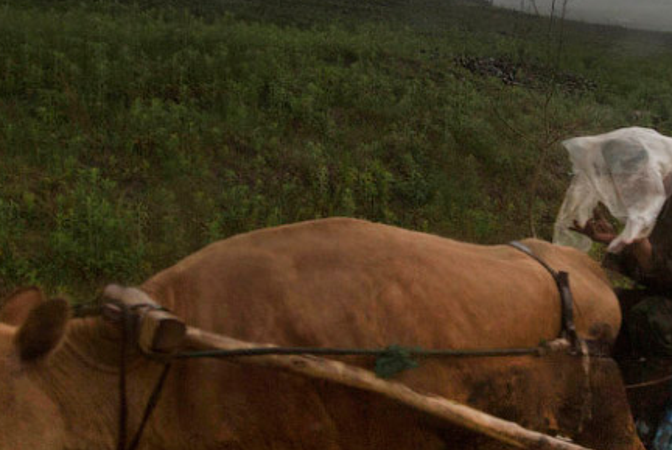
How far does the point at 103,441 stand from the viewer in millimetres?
3868

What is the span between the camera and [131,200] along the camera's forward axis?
12431 millimetres

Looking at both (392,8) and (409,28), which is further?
(392,8)

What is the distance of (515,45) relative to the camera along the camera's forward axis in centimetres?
2552

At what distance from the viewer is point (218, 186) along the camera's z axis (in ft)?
43.6

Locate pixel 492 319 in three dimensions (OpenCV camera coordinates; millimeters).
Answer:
(685, 414, 4217)

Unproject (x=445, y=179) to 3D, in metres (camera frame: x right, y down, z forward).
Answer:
(1.64, -0.67, 14.39)

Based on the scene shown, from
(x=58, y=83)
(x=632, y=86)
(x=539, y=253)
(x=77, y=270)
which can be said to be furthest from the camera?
(x=632, y=86)

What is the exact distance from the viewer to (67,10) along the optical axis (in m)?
21.5

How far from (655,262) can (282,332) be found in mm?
2006

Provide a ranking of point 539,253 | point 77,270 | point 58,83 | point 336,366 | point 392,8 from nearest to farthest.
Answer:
point 336,366 < point 539,253 < point 77,270 < point 58,83 < point 392,8

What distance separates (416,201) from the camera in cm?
1390

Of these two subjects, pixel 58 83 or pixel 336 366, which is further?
pixel 58 83

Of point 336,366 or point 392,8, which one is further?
point 392,8

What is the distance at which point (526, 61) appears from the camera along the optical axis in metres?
23.5

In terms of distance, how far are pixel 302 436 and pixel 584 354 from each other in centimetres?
140

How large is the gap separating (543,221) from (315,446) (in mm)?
11090

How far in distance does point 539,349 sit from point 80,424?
1923 millimetres

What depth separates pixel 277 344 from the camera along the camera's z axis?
3.87m

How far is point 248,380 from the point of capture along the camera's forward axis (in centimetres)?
386

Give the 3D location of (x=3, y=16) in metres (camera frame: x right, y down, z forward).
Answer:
(-5.78, -3.69, 18.00)

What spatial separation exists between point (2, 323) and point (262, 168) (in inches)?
388

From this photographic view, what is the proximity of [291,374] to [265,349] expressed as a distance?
354 mm
